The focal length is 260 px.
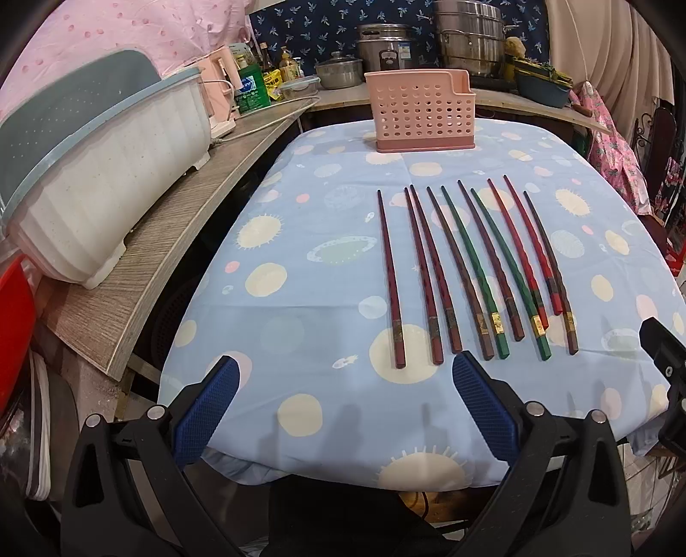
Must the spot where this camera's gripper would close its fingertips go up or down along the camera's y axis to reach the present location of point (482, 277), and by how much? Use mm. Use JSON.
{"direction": "up", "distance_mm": 35}

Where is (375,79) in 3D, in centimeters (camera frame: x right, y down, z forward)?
(4.9, -31.3, 32.7)

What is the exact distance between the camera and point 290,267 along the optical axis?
279 millimetres

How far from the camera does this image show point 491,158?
0.364 metres

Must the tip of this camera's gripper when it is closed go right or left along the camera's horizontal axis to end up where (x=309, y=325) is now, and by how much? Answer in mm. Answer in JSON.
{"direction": "left", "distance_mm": 30}

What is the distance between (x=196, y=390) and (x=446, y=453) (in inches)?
6.18

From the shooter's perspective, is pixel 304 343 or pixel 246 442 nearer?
pixel 246 442

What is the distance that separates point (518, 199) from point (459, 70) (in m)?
0.277

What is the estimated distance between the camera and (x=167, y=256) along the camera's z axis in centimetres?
23.4

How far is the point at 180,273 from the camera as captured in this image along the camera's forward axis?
0.558 meters

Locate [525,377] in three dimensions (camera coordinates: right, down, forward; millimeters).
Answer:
(139, 77, 157)

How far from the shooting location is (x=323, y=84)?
812mm

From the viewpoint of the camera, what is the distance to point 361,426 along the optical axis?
0.164m

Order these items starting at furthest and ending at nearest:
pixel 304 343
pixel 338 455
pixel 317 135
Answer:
pixel 317 135, pixel 304 343, pixel 338 455

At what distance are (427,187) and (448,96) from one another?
186 millimetres

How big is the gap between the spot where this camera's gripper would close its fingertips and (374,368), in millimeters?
74

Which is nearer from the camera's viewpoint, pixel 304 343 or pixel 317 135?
pixel 304 343

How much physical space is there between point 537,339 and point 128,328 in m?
0.360

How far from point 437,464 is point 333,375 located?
0.104m

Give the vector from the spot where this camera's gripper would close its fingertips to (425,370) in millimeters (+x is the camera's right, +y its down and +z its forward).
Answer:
(62, 35, 52)

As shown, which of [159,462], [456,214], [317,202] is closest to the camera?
[159,462]

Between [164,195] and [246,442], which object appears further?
[164,195]

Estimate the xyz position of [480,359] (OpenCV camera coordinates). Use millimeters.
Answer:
(106, 63, 177)

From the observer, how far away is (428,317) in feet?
0.682

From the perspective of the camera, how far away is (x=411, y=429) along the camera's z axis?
15.6 cm

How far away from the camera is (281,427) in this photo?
0.561 feet

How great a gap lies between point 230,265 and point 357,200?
7.17 inches
